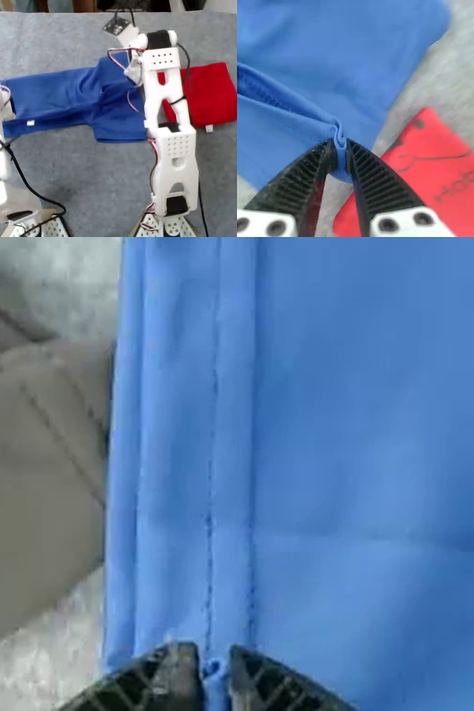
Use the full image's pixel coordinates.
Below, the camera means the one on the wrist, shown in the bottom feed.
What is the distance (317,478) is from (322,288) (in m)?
0.03

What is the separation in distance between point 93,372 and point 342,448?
0.147 ft

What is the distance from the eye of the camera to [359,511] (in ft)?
0.50

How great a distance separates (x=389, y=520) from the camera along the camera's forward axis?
0.497 ft

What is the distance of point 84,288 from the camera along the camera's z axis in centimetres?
15.2

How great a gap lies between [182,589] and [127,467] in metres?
0.02

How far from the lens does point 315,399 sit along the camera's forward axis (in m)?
0.15

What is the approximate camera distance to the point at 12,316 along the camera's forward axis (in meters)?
0.15

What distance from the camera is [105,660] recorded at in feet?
0.51

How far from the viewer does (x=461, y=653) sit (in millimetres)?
151

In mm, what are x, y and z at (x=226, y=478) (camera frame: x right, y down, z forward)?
(-2, 1, 150)

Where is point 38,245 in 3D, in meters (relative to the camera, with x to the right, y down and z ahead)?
(-0.034, -0.039, 0.152)

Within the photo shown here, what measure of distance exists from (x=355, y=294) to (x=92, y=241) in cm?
4.6

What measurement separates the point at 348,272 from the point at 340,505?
1.59 inches

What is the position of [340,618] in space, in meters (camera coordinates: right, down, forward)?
(0.018, 0.025, 0.150)

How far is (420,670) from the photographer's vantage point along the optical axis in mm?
150

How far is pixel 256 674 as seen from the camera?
116 mm

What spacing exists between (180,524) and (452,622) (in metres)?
0.05
